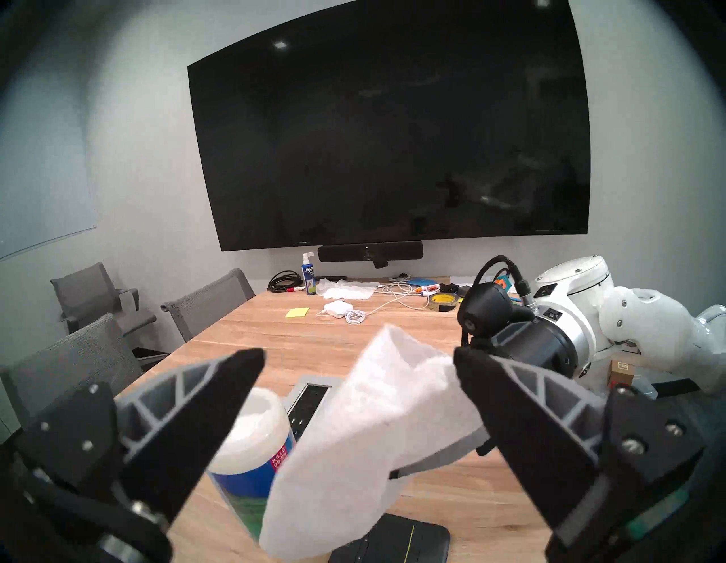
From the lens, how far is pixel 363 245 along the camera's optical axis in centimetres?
118.4

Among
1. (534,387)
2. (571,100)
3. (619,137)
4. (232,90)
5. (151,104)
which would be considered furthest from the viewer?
(151,104)

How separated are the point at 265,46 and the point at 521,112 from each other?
3.516 ft

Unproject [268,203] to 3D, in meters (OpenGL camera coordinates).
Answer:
(-0.432, 0.355, -1.262)

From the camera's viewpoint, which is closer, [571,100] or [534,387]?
[534,387]

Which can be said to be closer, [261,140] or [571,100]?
[571,100]

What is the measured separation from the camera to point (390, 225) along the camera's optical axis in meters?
1.143

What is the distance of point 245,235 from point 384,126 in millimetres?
835

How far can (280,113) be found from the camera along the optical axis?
1.109 metres

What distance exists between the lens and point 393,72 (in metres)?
0.948

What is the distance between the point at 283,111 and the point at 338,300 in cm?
83.6

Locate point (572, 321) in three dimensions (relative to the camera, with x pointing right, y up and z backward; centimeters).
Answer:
(18.2, -3.6, -21.7)

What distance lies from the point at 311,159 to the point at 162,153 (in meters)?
1.081

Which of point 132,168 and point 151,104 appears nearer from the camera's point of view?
point 151,104

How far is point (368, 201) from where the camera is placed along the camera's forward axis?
1.138 m

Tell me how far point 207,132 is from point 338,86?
68.4 cm

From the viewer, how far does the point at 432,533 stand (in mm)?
303

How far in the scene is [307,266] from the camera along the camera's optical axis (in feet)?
4.004

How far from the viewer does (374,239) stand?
1182mm

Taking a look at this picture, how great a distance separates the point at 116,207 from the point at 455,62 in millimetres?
2322

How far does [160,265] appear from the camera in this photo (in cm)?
178.8

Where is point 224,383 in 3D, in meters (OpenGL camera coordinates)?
(-0.043, -0.033, -0.083)

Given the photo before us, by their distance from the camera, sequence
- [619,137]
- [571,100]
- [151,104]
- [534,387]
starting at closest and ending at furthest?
1. [534,387]
2. [571,100]
3. [619,137]
4. [151,104]
